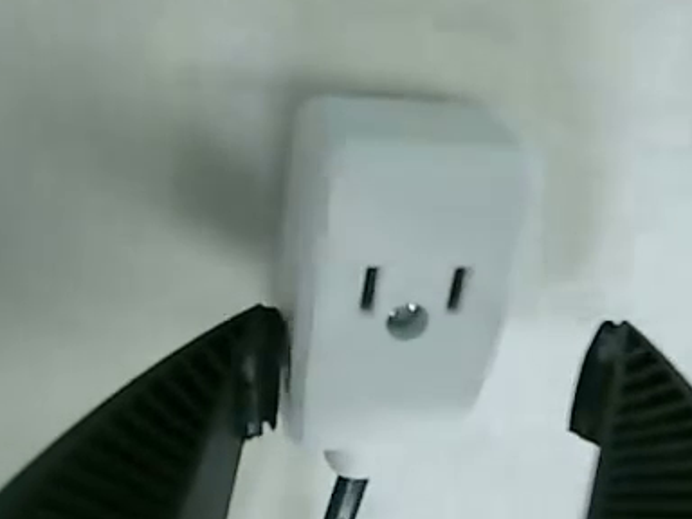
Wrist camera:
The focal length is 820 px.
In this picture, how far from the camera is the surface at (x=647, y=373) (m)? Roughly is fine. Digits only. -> 0.12
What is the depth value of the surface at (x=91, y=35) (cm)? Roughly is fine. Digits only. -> 12
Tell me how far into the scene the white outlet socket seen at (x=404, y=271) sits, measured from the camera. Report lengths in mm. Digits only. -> 114
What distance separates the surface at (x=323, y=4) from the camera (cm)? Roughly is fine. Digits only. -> 11
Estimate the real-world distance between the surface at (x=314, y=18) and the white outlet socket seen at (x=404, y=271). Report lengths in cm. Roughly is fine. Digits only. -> 4
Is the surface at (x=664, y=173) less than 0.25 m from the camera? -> Yes
